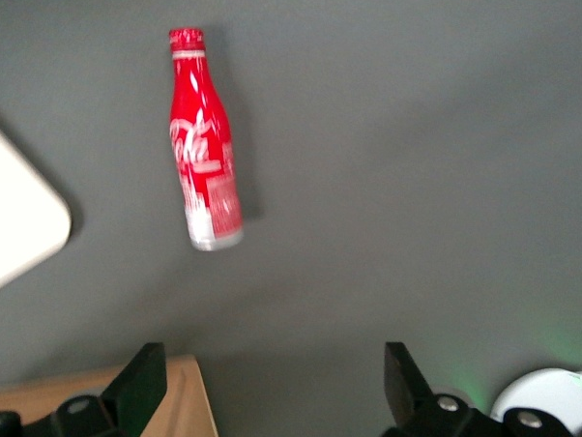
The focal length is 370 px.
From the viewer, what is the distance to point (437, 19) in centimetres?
34.2

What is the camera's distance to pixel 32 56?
0.315 meters

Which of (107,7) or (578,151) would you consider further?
(578,151)

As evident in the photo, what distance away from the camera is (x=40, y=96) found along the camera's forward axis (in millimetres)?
326

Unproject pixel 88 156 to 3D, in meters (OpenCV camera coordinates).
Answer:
(-0.189, -0.058, 0.348)

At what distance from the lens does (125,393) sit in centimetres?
10.8

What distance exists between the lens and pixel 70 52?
0.317 meters

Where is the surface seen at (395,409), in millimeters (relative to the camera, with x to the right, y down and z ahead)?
(35, 63, 121)

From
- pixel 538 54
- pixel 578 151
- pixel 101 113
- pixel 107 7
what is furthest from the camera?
pixel 578 151

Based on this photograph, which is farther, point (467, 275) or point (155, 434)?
point (467, 275)

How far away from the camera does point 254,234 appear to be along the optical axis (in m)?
0.397

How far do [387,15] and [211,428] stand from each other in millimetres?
446

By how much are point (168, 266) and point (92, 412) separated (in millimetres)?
313

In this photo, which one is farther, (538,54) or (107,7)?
(538,54)

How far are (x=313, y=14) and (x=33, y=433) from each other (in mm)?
343

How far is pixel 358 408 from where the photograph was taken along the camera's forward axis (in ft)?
1.637

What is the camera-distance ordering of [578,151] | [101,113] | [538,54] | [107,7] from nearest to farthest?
1. [107,7]
2. [101,113]
3. [538,54]
4. [578,151]

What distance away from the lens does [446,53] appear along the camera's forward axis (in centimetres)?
35.3

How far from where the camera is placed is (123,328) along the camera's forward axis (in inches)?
16.34

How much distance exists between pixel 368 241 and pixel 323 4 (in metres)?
0.239

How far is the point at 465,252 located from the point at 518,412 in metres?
0.375

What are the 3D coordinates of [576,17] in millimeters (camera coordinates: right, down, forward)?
(276, -194, 356)

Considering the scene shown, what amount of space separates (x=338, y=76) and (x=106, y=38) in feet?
0.673
